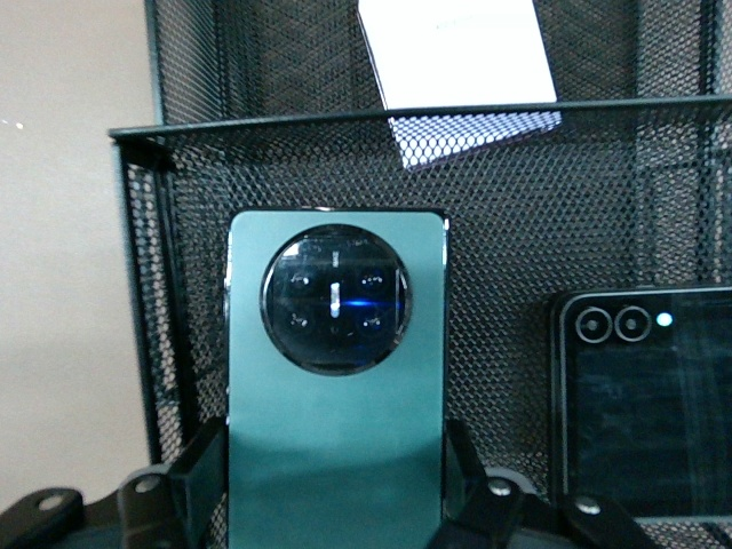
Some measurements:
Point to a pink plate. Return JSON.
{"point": null}

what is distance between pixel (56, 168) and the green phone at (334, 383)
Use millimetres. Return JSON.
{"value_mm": 261}

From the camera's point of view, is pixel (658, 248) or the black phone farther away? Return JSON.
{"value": "pixel (658, 248)"}

